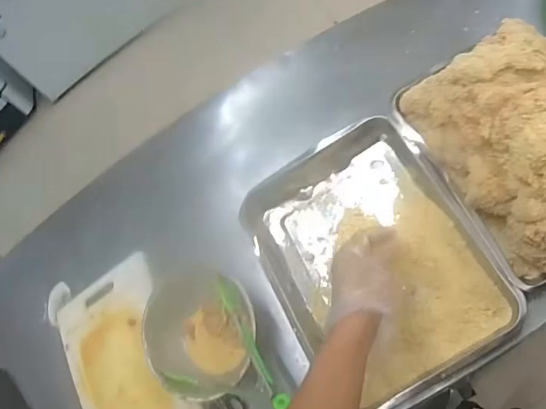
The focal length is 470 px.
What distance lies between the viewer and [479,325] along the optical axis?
555 mm

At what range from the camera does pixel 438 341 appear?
22.36 inches

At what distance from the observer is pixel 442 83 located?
60.8cm

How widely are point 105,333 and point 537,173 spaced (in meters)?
0.738

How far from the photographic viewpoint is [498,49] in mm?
553

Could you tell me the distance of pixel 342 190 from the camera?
726 mm

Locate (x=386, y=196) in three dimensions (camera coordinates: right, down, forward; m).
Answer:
(0.168, -0.013, 0.683)

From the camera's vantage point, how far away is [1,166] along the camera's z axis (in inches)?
101.23

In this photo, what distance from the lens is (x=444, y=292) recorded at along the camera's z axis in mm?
597

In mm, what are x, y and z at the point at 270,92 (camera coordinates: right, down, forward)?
(-11, -215, 894)

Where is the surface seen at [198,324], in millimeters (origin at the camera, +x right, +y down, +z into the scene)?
(-124, 185, 723)

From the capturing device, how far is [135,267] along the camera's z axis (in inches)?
32.63

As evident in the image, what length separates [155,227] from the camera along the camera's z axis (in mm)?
843
